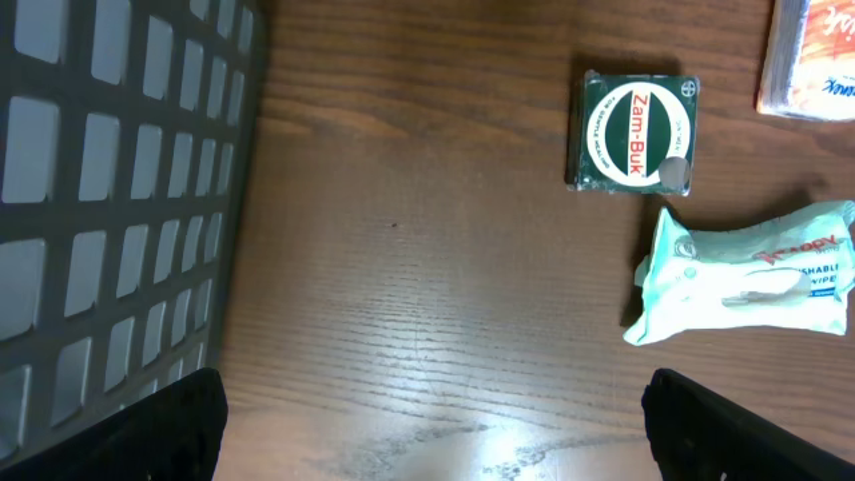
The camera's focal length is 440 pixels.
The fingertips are 17.9 cm off the table.
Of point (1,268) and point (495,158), point (495,158) is lower.
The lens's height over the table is 26.9 cm.
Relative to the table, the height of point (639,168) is 2.7 cm.
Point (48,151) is 16.0 cm above the table.
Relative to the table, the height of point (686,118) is 2.6 cm.
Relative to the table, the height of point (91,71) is 14.7 cm.
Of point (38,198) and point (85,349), point (38,198) is higher.
